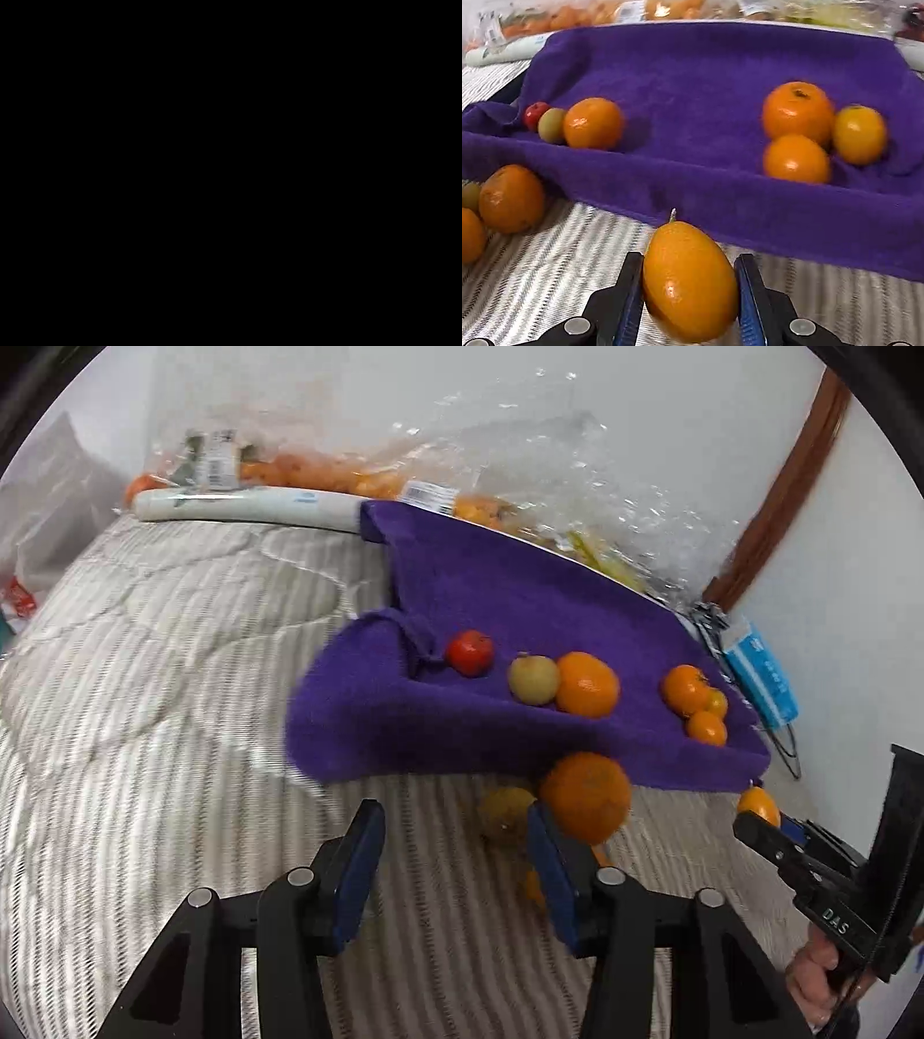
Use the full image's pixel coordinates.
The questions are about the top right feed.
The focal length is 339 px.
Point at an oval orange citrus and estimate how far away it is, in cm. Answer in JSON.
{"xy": [689, 290], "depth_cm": 9.5}
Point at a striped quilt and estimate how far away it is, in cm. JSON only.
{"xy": [895, 311], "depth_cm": 12.4}
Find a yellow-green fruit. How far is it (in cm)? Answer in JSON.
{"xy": [552, 125], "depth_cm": 22.0}
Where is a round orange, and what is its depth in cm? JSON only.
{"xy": [593, 131], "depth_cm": 20.6}
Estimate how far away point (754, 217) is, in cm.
15.0
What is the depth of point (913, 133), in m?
0.164
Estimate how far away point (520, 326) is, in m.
0.139
